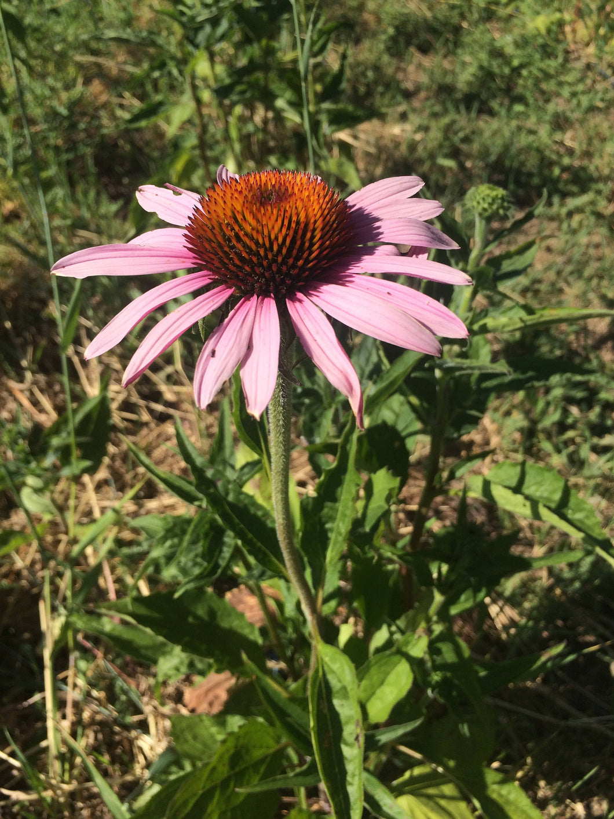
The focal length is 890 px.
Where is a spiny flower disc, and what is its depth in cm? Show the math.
Position in the image: (269, 231)
Opposite edges: (186, 237), (350, 224)
Span in the image = sqrt((350 - 186)^2 + (237 - 224)^2) = 165 px
Physical span: about 3.8 cm
Distance from the camera = focal length * physical span / span in the image = 890 * 3.8 / 165 = 20.5 cm
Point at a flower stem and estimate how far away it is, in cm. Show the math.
Position in the image: (283, 481)
Opposite edges: (283, 323), (315, 640)
Span in the image = sqrt((315 - 283)^2 + (640 - 323)^2) = 319 px
Physical span: about 7.5 cm
Distance from the camera = focal length * physical span / span in the image = 890 * 7.5 / 319 = 20.9 cm
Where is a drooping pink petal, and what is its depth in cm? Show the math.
Position in the image: (408, 302)
Opposite edges: (342, 275), (468, 333)
Span in the image = sqrt((468 - 342)^2 + (333 - 275)^2) = 139 px
Physical span: about 3.1 cm
Distance from the camera = focal length * physical span / span in the image = 890 * 3.1 / 139 = 19.8 cm
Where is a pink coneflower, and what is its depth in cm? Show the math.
Position in the image: (278, 277)
Opposite edges: (53, 270), (459, 270)
Span in the image = 459 - 53 = 406 px
Physical span: about 9.3 cm
Distance from the camera = focal length * physical span / span in the image = 890 * 9.3 / 406 = 20.4 cm
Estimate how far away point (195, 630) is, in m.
0.283
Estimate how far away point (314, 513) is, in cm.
24.9
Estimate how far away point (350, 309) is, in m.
0.191
